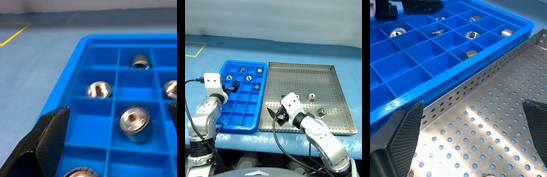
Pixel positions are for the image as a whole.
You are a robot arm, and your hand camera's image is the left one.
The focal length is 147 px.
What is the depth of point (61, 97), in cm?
16.8
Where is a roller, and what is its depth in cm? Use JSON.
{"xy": [134, 122], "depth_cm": 16.8}
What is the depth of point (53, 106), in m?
0.157
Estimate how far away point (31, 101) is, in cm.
24.3
